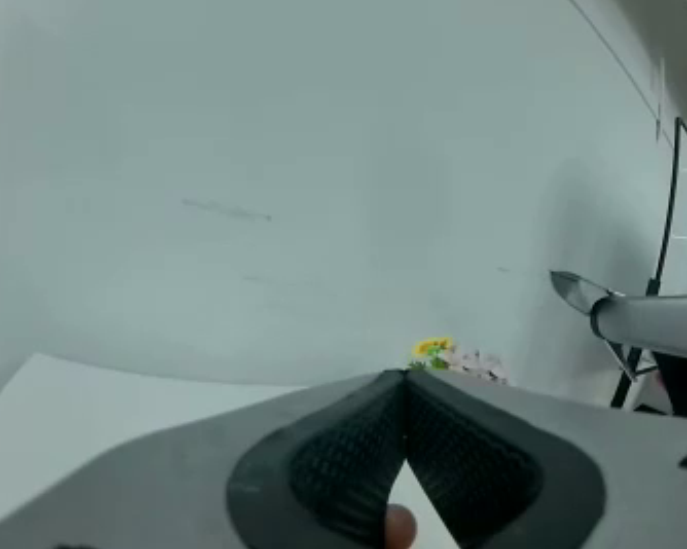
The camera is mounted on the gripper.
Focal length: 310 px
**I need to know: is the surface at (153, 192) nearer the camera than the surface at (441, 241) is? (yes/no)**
yes

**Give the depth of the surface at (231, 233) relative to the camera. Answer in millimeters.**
roughly 565mm

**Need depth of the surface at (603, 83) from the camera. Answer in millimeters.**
roughly 868mm

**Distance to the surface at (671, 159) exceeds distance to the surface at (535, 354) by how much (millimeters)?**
roughly 309mm

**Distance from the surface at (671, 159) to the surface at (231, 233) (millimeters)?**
roughly 2648mm

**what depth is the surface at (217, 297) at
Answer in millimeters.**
roughly 583mm

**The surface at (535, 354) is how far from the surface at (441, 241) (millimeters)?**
roughly 669mm

